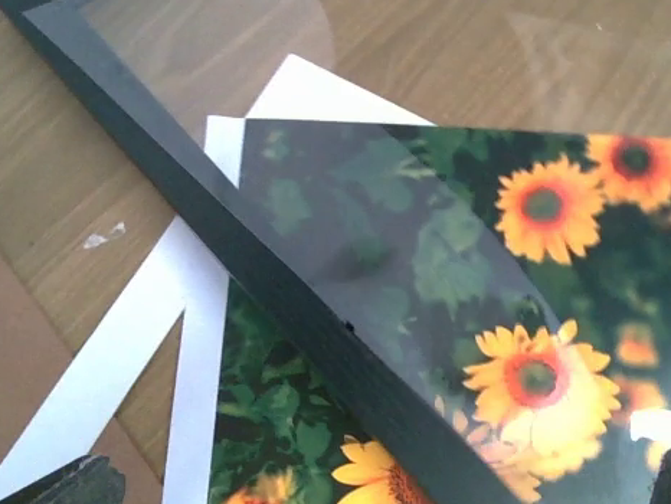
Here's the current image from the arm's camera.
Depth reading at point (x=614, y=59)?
265 mm, roughly.
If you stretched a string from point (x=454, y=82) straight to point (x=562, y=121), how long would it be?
Estimated: 53 mm.
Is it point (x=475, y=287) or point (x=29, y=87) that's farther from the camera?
I'd go with point (x=29, y=87).
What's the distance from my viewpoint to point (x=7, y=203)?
Somewhere near 248 mm.
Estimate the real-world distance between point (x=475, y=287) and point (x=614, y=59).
The distance is about 136 mm.
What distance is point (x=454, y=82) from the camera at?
Point (x=454, y=82) sits about 262 mm away.
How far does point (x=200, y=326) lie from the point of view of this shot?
228 mm.
